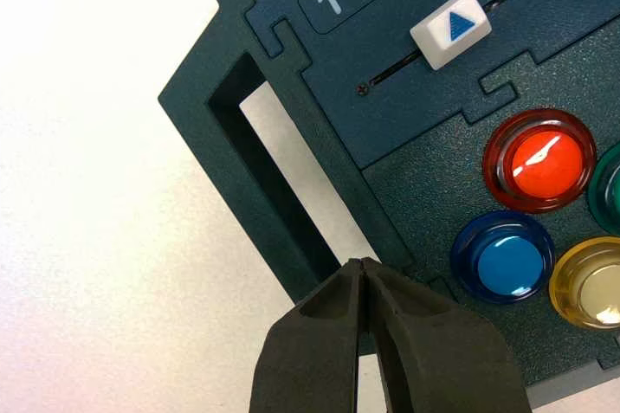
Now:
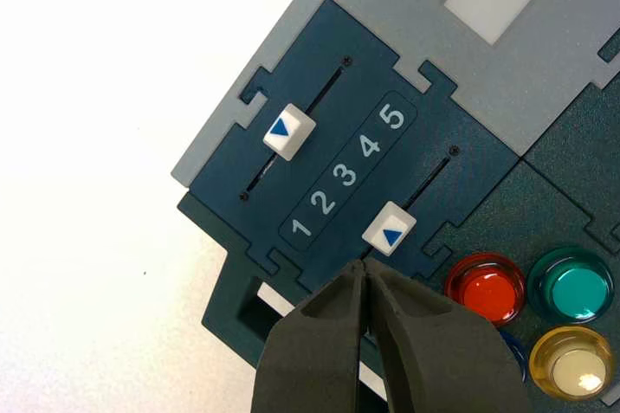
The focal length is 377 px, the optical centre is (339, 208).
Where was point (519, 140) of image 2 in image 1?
out of view
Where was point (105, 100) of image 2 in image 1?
out of view
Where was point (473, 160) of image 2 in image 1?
out of view
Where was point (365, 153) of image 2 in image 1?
out of view
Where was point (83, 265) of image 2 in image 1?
[68, 90]
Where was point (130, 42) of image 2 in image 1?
out of view
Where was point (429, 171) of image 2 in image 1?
out of view
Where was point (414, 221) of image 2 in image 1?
moved
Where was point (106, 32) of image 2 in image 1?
out of view
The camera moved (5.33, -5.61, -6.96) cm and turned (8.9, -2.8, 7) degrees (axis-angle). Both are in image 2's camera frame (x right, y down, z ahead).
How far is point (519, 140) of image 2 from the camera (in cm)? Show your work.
In image 1: out of view, so can't triangulate
Estimated depth ~ 15.0 cm
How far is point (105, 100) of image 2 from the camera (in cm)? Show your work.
In image 1: out of view, so can't triangulate
Estimated depth ~ 25.5 cm
